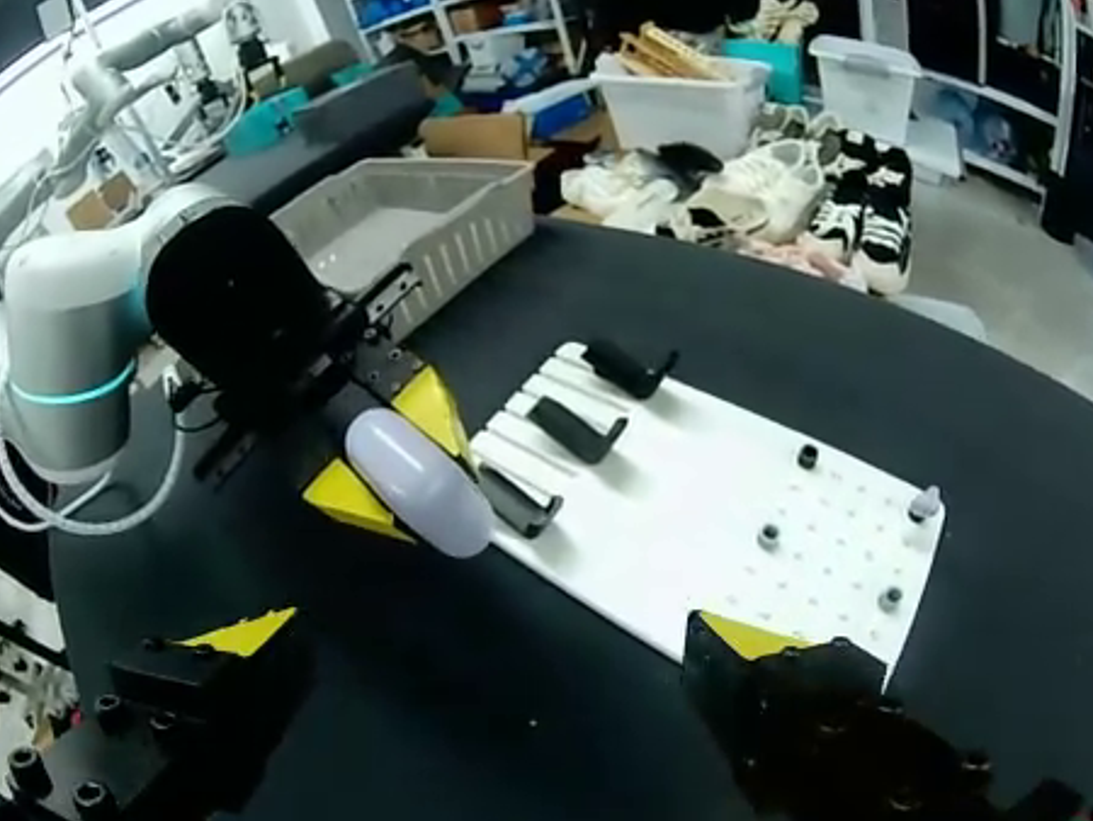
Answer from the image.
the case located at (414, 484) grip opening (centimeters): 2.3
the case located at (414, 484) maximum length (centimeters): 5.6
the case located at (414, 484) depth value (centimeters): 14.3
